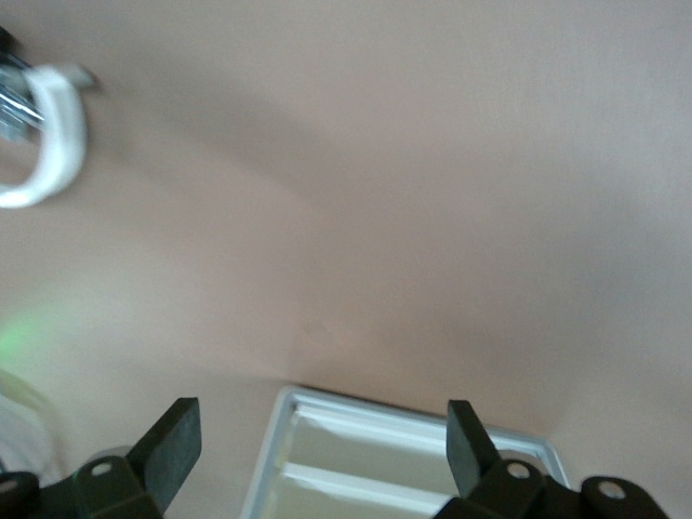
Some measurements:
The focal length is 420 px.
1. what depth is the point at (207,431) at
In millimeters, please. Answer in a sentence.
The point at (207,431) is at a depth of 498 millimeters.
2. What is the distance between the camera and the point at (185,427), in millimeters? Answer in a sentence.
The estimated depth of the point at (185,427) from the camera is 137 millimeters.
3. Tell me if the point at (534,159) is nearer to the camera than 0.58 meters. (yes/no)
Yes.
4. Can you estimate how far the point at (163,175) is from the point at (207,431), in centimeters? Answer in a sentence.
The segment joining the point at (207,431) and the point at (163,175) has a length of 31.7 centimeters.
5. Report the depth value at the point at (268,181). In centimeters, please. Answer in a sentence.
In this image, the depth of the point at (268,181) is roughly 32.8 centimeters.
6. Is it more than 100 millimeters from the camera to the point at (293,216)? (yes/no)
Yes.
